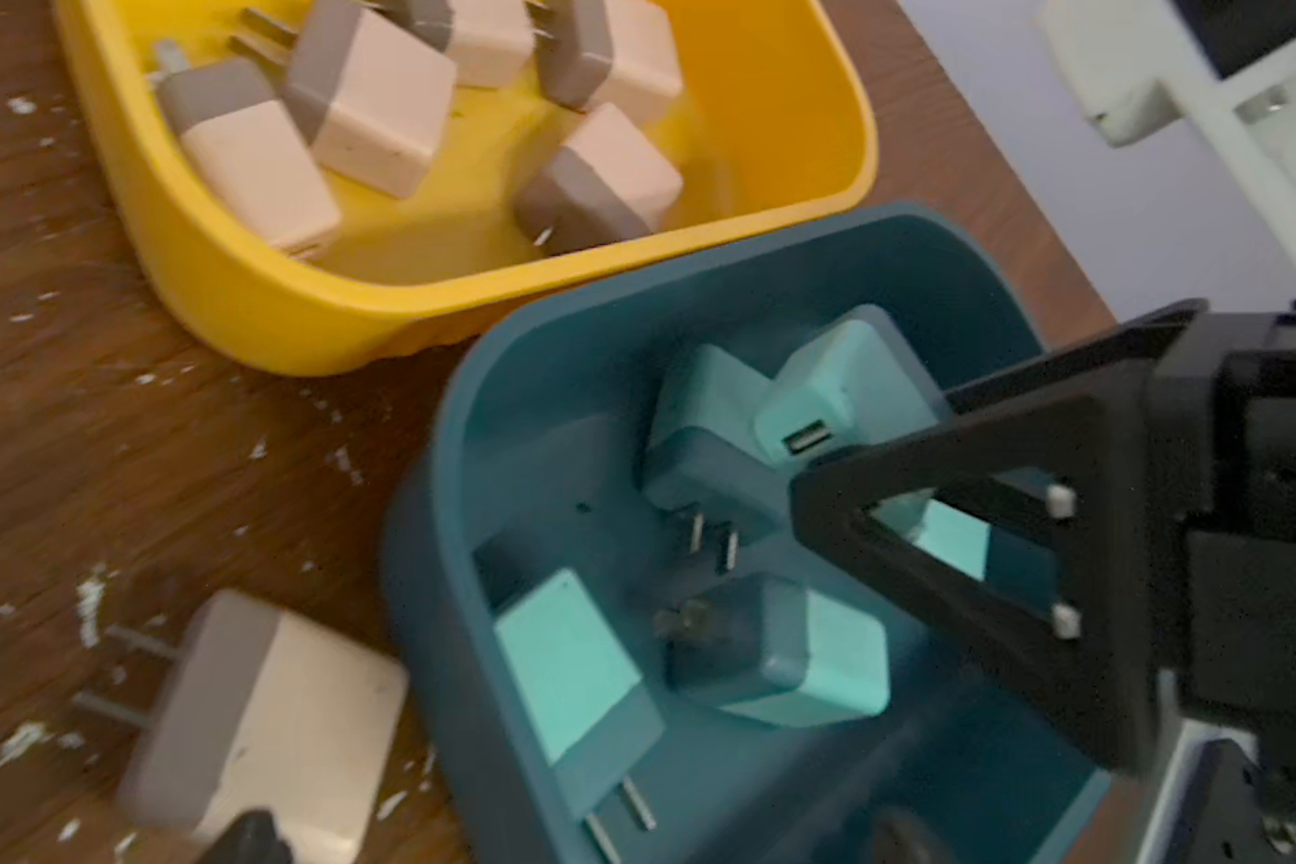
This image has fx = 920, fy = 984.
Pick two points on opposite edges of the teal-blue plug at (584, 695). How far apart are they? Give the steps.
True size ≈ 7.0 cm
Edges: (536, 586), (644, 830)
Size in pixels = √((644 − 536)² + (830 − 586)²) = 267 px
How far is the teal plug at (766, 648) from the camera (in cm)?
24.1
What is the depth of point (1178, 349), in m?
0.17
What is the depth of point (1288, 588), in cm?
14.1
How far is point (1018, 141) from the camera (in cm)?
54.7
